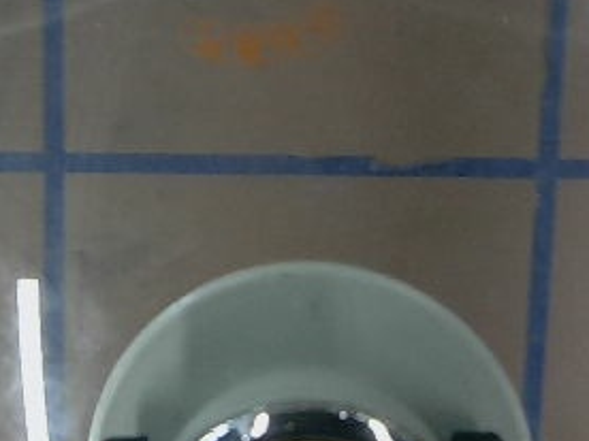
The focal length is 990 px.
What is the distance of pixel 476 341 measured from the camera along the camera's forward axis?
16.9cm

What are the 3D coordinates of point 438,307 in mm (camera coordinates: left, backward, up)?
(-24, -169, -14)

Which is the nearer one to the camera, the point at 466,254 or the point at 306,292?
the point at 306,292

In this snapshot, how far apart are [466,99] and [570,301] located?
0.360 feet

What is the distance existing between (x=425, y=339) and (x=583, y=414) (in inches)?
12.88

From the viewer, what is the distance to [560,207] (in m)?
0.482

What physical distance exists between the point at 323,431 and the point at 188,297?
39 millimetres

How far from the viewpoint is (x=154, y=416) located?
16.0 centimetres

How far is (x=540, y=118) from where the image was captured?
1.557ft

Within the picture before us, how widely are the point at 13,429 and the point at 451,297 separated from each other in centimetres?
28.0

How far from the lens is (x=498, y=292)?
492 mm

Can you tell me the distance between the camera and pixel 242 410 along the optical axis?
0.495 ft

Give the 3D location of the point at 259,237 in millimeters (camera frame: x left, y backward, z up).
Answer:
(15, -417, -7)

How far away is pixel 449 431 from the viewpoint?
158 mm

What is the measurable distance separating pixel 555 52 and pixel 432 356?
1.034 feet

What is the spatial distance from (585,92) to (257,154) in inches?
6.34

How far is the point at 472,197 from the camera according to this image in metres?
0.483

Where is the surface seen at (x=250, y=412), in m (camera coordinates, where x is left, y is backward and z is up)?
(0.006, -0.147, -0.028)

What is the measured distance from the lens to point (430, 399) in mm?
160

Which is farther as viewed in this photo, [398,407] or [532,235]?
[532,235]
